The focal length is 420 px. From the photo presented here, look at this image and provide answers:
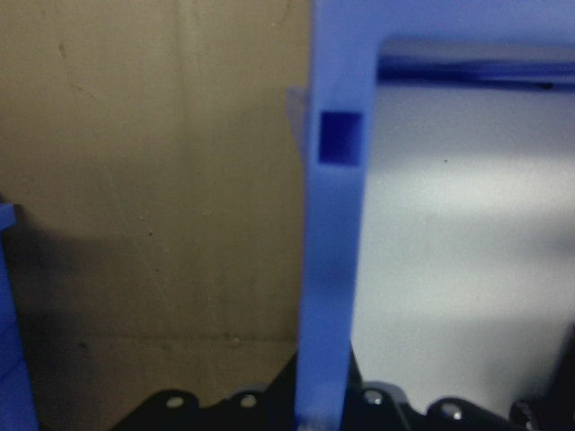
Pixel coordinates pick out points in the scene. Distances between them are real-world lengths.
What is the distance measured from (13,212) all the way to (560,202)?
0.32 metres

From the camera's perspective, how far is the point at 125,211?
0.829 feet

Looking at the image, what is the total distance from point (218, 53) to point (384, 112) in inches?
3.72

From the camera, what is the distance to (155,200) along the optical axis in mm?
249

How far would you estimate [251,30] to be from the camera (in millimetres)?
218

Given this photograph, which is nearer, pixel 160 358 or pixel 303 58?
pixel 303 58

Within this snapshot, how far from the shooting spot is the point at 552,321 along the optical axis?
0.25 m

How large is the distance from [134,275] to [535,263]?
245 mm

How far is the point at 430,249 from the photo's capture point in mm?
245

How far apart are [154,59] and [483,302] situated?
0.24 metres

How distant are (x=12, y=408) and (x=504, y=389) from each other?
1.070 ft

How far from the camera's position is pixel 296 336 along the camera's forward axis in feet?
0.89

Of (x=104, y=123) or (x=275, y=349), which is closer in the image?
(x=104, y=123)

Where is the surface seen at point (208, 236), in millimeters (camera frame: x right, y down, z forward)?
(-50, 13, 254)

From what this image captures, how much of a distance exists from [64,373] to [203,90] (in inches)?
8.73

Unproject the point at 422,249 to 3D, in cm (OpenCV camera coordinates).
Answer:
(7.8, 2.0, 24.5)

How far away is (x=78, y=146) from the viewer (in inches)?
9.54

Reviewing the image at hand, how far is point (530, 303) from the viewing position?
0.822 ft

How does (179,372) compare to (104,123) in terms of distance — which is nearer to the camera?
(104,123)

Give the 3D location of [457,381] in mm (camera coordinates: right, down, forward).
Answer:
(109, 109, 271)

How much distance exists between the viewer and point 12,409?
0.28m
